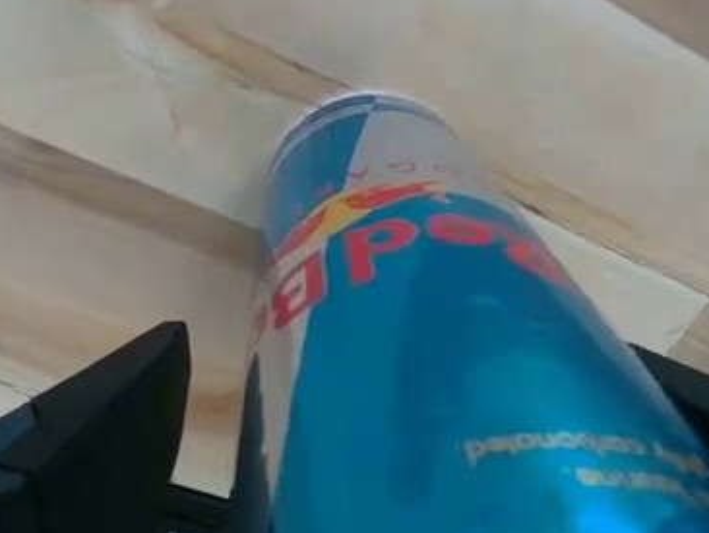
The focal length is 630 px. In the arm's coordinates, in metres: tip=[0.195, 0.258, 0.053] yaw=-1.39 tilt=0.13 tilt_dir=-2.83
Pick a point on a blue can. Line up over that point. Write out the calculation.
Blue can: at (473, 454)
Where the gripper would land: (371, 200)
Gap right in the image ≈ 0.000 m
Gap up in the image ≈ 0.027 m (measured in the arm's xy plane; from this camera angle, the point appears below the landing spot)
Image right, in the arm's axes = (cos(yaw), sin(yaw)) = (cos(-1.39), sin(-1.39)) = (0.180, -0.984)
Image up, in the arm's axes = (-sin(yaw), cos(yaw)) = (0.984, 0.180)
Move = gap right * image right + gap up * image up = 0.000 * (0.180, -0.984) + 0.027 * (0.984, 0.180) = (0.027, 0.005) m
New position = tip + move = (0.195, 0.258) + (0.027, 0.005) = (0.222, 0.263) m
Length of the move = sqrt(0.027^2 + 0.005^2) = 0.027 m
Lined up before the move (within 0.02 m)? 0.027 >= 0.02, so no
